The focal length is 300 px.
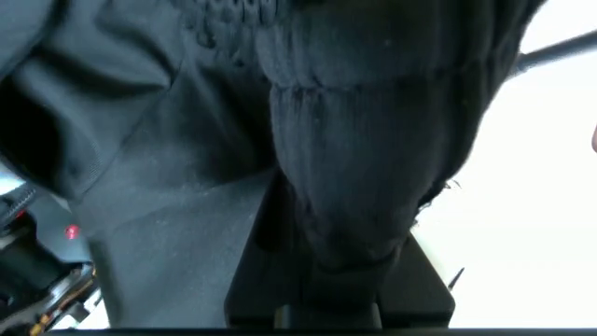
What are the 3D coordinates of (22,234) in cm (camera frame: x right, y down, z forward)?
(-63.4, 15.6, 68.2)

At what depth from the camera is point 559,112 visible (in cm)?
58.7

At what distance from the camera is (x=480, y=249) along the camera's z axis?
1163 mm

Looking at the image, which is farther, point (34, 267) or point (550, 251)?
point (550, 251)

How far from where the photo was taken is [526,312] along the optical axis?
1091 millimetres

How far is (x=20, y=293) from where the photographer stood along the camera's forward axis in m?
0.669

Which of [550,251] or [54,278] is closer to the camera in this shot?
[54,278]

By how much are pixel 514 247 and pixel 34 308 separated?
4.596ft

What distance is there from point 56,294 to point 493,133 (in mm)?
1136

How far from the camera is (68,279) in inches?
28.68

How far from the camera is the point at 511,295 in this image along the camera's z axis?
115.7 centimetres

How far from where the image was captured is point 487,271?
1219 millimetres

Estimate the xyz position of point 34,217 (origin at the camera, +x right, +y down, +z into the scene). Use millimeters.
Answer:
(-593, 113, 669)

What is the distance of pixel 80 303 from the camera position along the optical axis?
75.6cm

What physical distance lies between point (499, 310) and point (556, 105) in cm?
93.3

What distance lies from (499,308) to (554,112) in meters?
0.920

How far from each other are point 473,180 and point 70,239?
1130mm

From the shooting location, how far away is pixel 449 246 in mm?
1222

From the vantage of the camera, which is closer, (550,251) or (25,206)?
(25,206)

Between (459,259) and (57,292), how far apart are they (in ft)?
4.343

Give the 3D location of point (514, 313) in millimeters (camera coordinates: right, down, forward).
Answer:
(816, 550, 1119)
